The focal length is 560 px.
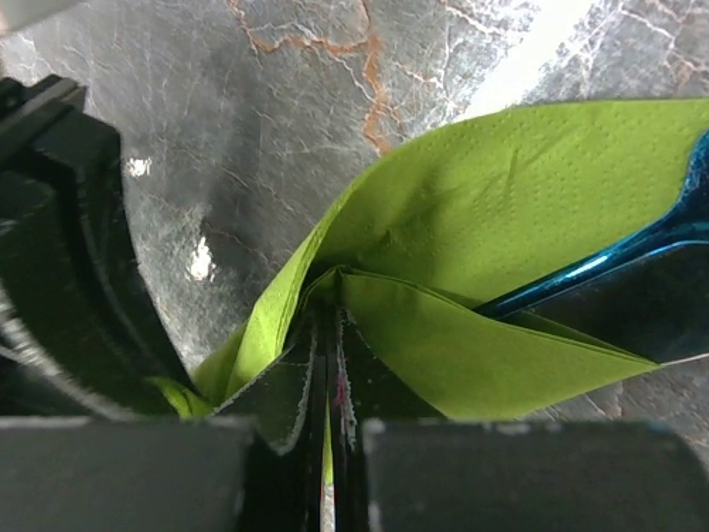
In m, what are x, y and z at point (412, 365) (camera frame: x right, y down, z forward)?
(0.013, 0.023, 0.131)

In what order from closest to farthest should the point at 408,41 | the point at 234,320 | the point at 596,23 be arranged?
1. the point at 596,23
2. the point at 408,41
3. the point at 234,320

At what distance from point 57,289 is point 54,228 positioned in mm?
15

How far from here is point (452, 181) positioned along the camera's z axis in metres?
0.115

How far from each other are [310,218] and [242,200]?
2.7 cm

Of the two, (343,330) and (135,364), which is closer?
(343,330)

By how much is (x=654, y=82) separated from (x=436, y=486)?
85mm

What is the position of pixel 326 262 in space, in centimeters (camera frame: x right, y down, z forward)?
(-0.7, -0.1, 13.2)

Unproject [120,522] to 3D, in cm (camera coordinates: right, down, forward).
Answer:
(-1.3, 1.4, 3.1)

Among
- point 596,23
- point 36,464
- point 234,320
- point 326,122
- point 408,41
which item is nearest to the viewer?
point 36,464

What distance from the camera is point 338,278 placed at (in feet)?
0.441

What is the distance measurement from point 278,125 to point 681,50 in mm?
93

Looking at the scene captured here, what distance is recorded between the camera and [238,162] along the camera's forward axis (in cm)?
16.0

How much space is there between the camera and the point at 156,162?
0.186 meters

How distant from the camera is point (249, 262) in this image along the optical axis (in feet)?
0.565

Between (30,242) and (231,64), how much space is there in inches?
2.89

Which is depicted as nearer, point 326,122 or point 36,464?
point 36,464

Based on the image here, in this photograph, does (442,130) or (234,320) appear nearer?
(442,130)

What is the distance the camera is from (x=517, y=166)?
4.22 inches

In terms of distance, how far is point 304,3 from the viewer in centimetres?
12.7

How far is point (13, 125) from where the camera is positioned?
0.115 m

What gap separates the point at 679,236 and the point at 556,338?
2.9cm

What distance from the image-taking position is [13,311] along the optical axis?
0.104 m
